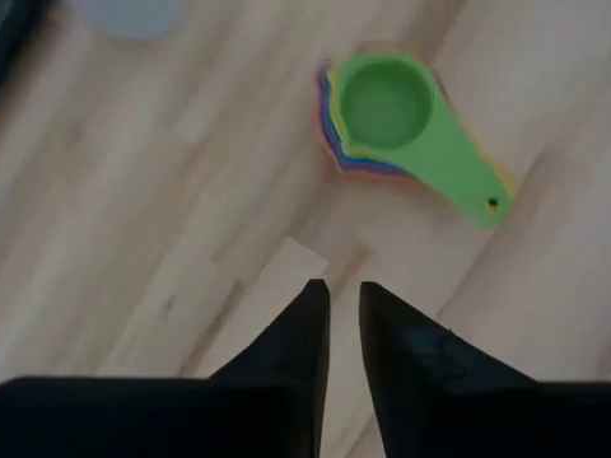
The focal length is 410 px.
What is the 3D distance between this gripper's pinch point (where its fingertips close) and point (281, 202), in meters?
0.218

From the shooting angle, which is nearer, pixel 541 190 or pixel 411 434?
pixel 411 434

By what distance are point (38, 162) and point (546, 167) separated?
39.8 cm

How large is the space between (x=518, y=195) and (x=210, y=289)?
9.83 inches

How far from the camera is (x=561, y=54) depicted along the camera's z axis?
1.003 feet

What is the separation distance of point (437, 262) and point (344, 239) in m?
0.074

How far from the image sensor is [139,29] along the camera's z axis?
0.313 metres

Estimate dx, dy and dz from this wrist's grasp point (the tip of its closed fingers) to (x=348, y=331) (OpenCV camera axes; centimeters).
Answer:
(2.1, 6.0, 21.2)

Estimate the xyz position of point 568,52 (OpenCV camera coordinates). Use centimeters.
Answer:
(19.9, -13.3, 30.5)

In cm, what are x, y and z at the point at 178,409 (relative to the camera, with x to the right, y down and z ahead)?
(-1.1, 1.5, 3.4)

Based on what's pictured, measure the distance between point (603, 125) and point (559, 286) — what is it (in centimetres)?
12.7

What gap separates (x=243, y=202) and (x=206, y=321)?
3.88 inches

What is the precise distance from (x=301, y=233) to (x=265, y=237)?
28 millimetres

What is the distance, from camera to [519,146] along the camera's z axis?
1.017 ft

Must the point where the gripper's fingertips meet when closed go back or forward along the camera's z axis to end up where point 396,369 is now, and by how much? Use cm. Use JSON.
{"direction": "back", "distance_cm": 3.3}

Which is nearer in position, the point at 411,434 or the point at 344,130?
the point at 411,434

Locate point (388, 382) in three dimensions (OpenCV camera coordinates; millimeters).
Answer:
(16, 30, 81)

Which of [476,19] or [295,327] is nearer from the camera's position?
[295,327]

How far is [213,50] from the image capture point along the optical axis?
321mm

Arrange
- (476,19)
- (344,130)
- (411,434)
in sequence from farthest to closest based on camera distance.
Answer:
(476,19), (344,130), (411,434)

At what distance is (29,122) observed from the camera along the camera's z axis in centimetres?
33.1

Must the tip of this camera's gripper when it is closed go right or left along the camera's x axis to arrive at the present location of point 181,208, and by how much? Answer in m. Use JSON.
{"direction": "left", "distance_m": 0.110}

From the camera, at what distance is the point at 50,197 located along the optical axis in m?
0.332

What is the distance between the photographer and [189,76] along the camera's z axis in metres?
0.322

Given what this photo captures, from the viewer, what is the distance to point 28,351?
1.107 feet

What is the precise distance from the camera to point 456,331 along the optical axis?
0.317 meters

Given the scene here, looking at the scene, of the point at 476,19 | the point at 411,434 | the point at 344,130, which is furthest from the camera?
the point at 476,19
